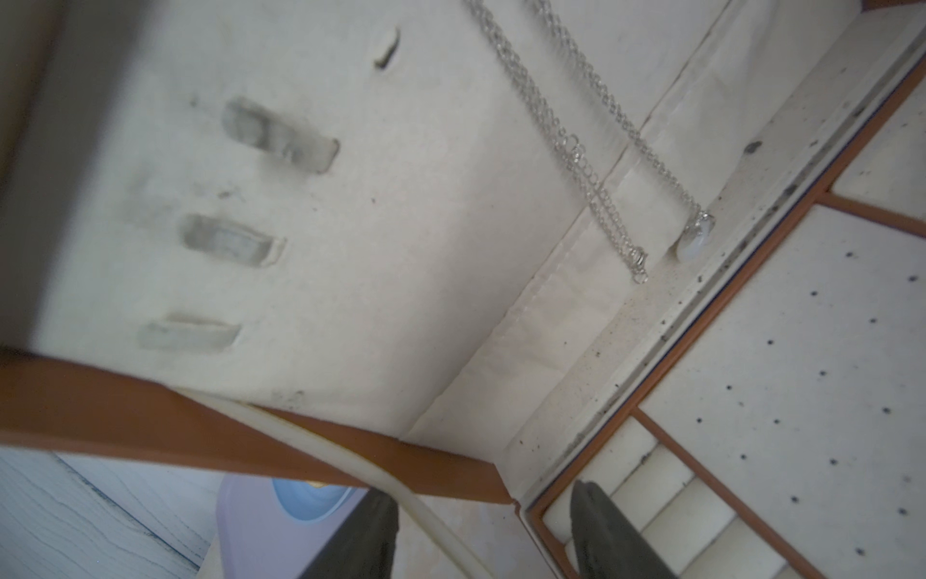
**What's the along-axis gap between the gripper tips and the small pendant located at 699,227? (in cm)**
approx. 5.3 centimetres

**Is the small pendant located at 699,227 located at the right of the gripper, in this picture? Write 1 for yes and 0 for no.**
1

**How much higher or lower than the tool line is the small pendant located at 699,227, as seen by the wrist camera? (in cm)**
up 5.8 centimetres

